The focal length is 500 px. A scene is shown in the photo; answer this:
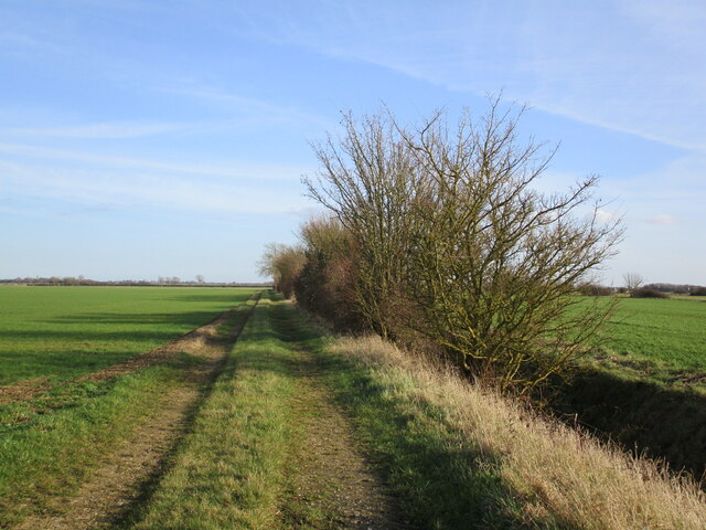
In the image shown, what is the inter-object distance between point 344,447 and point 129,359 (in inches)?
534

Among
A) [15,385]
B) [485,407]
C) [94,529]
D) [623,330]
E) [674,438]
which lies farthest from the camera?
[623,330]

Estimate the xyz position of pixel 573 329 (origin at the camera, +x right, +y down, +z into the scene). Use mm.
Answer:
(5437, 1594, 12398)

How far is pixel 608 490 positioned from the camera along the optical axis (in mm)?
4668

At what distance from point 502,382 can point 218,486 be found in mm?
8598

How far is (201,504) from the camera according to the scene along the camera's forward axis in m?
5.12

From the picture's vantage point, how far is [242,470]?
20.1 ft

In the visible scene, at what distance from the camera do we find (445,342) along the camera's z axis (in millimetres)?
12406

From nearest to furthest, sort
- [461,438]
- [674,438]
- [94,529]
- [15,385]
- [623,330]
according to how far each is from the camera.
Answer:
[94,529], [461,438], [674,438], [15,385], [623,330]

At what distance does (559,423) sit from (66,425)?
8.43 metres

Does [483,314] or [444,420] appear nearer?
[444,420]

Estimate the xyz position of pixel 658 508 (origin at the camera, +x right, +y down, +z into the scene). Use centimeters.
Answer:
(269, 215, 443)

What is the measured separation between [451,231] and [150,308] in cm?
5299

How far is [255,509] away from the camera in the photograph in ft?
16.6

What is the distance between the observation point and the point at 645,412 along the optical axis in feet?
41.4

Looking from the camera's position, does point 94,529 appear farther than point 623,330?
No

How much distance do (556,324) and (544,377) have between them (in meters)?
1.73

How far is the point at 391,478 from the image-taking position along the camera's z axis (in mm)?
6070

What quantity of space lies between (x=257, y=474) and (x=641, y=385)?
11.9 metres

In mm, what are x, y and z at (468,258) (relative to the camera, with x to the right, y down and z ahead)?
(2688, -141, 11703)

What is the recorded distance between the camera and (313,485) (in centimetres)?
597

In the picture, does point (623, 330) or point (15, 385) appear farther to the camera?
point (623, 330)

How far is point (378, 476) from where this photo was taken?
6.24m
